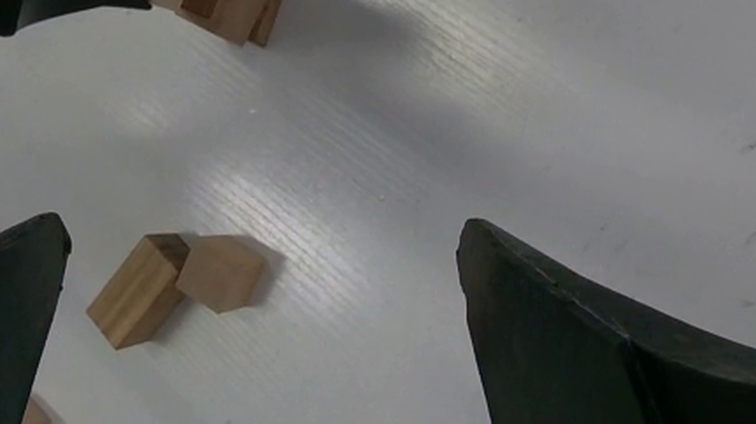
Which direction must the block seen at <139, 298> be moved, horizontally, to be centred in the photograph? Right.
Does moving the gripper forward 0.06 m result in the fingertips stopping short of the block seen at <139, 298>? Yep.
